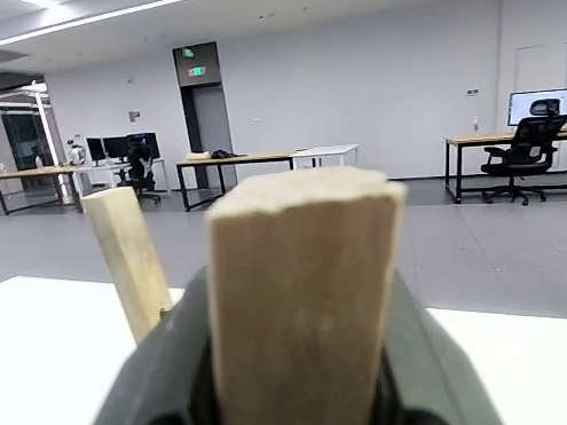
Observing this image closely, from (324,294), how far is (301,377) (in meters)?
0.02

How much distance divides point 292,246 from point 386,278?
0.01 m

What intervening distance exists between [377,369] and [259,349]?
20mm

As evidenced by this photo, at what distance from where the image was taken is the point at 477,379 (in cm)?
5.7

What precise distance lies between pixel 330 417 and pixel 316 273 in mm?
28

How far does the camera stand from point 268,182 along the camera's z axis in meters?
0.07

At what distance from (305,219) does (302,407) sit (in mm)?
33

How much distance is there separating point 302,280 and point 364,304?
0.01 m

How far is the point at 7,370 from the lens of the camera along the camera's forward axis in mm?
409

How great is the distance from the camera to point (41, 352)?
1.429ft

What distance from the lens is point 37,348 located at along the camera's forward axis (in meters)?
0.45

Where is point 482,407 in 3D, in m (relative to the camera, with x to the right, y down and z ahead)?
(0.032, 0.031, 0.053)

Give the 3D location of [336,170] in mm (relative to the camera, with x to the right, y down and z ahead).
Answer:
(11, -9, 70)

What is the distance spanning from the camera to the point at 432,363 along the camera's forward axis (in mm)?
58

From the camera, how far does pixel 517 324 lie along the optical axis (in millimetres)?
346

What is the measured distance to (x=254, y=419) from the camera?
0.199 ft

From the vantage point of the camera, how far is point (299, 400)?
0.192 ft

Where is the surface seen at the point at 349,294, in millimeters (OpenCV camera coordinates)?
(10, 13, 52)
